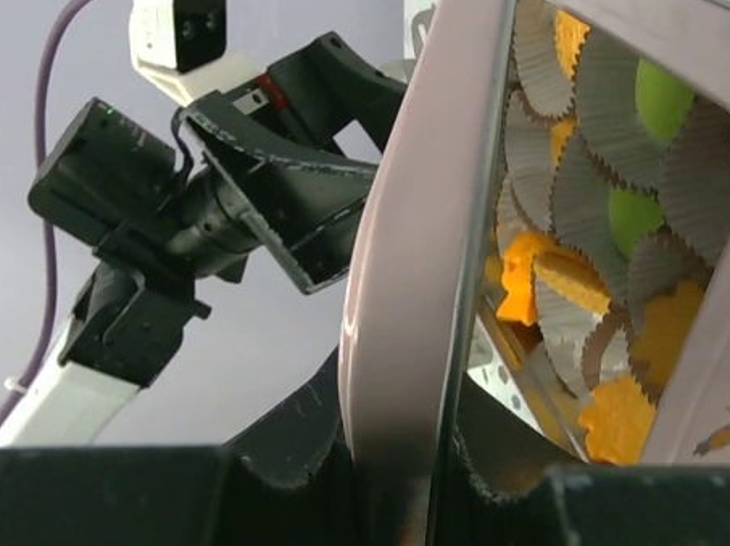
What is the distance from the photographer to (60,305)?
2.435ft

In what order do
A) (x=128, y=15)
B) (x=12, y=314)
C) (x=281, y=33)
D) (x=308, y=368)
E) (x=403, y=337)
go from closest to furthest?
(x=403, y=337) < (x=128, y=15) < (x=281, y=33) < (x=12, y=314) < (x=308, y=368)

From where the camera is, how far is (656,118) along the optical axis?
24.0 cm

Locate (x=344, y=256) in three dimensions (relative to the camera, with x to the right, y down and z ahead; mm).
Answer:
(-10, -8, 299)

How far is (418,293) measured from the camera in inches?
2.94

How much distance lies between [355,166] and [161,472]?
0.812 feet

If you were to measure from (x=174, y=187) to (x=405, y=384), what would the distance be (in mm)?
319

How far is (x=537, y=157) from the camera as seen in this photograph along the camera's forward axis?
0.307m

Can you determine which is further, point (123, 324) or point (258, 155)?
point (123, 324)

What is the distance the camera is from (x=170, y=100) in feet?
2.123

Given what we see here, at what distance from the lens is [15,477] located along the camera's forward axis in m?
0.034

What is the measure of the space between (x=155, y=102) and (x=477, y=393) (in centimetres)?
61.9

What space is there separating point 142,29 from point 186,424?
2.222ft

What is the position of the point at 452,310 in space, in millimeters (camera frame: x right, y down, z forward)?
(10, 4, 74)

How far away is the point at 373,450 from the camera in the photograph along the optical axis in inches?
2.94

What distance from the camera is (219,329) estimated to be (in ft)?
2.668

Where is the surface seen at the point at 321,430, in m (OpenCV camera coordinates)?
(-0.006, 0.021, 0.085)

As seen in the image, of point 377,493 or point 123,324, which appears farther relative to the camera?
point 123,324

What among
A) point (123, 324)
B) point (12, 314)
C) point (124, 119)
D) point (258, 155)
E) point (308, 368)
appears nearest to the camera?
point (258, 155)

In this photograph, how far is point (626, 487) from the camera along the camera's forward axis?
32 mm

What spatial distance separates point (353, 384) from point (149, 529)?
0.140ft

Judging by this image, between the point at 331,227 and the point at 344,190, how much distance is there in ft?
0.066

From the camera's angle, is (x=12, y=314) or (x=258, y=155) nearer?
(x=258, y=155)
